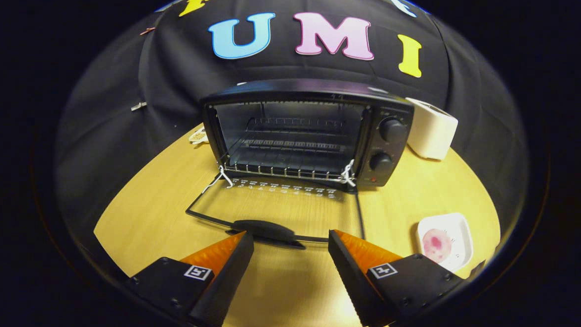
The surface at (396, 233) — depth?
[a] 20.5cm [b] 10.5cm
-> [a] 20.5cm
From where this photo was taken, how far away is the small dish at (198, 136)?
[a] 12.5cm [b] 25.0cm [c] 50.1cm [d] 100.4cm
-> [c] 50.1cm
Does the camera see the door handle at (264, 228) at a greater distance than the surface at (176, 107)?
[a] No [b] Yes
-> [a] No
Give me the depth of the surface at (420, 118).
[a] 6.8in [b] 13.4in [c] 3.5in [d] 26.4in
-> [b] 13.4in
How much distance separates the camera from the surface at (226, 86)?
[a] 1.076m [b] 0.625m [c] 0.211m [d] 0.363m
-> [b] 0.625m
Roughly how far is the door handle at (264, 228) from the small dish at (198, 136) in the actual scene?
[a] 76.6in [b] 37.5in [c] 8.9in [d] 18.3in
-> [d] 18.3in
